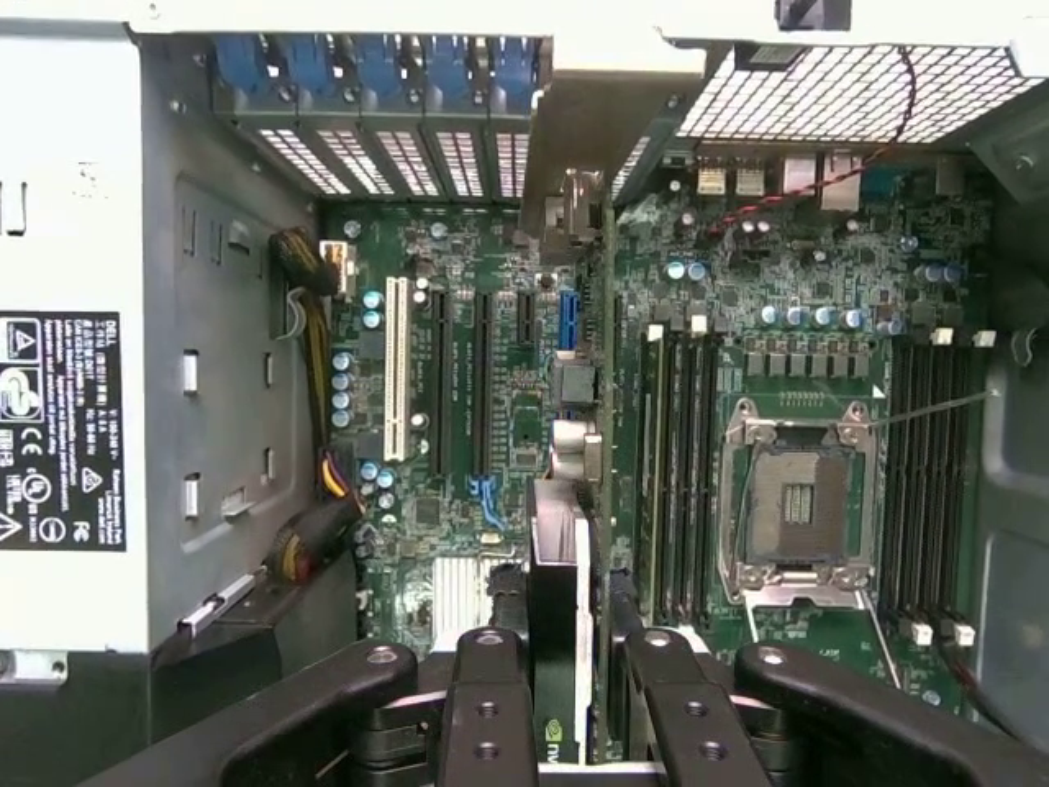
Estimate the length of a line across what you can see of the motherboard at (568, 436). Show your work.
Physical size ≈ 31.6 cm
Edges: (333, 434), (977, 440)
Size in the image = sqrt((977 - 333)^2 + (440 - 434)^2) = 644 px
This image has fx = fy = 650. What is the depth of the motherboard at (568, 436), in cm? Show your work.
Distance from the camera = focal length * physical size / size in the image = 650 * 31.6 / 644 = 31.9 cm
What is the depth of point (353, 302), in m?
0.31
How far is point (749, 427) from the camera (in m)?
0.31
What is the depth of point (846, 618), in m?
0.32
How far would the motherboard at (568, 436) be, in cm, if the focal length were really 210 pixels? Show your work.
Distance from the camera = focal length * physical size / size in the image = 210 * 31.6 / 644 = 10.3 cm
